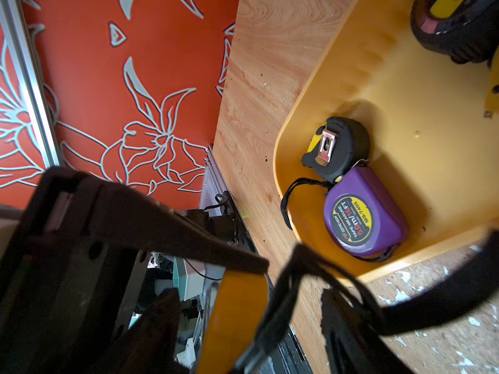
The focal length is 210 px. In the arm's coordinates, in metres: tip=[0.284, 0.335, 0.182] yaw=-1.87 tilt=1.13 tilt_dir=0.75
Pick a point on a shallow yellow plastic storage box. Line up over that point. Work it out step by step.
Shallow yellow plastic storage box: pixel (468, 172)
Going straight down, the gripper lands at: (384, 263)
Offset right in the image ≈ 0.024 m
Offset up in the image ≈ 0.059 m
Image right, in the arm's axes = (cos(yaw), sin(yaw)) = (cos(-1.87), sin(-1.87)) = (-0.295, -0.956)
Image up, in the arm's axes = (-sin(yaw), cos(yaw)) = (0.956, -0.295)
Move = offset right × image right + offset up × image up = 0.024 × (-0.295, -0.956) + 0.059 × (0.956, -0.295) = (0.049, -0.040) m
Goal = tip + move = (0.284, 0.335) + (0.049, -0.040) = (0.333, 0.295) m
Length of the move = √(0.049² + (-0.040)²) = 0.063 m
Lined up to begin with (within 0.02 m)? 0.063 ≥ 0.02, so no
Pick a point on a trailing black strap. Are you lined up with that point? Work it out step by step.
Trailing black strap: pixel (302, 181)
Going straight down, the gripper lands at: (384, 263)
Offset right in the image ≈ -0.102 m
Offset up in the image ≈ 0.053 m
Image right, in the arm's axes = (cos(yaw), sin(yaw)) = (cos(-1.87), sin(-1.87)) = (-0.295, -0.956)
Image up, in the arm's axes = (-sin(yaw), cos(yaw)) = (0.956, -0.295)
Move = offset right × image right + offset up × image up = -0.102 × (-0.295, -0.956) + 0.053 × (0.956, -0.295) = (0.081, 0.082) m
Goal = tip + move = (0.284, 0.335) + (0.081, 0.082) = (0.365, 0.417) m
Length of the move = √(0.081² + 0.082²) = 0.115 m
Lined up (within 0.02 m)? 0.115 ≥ 0.02, so no
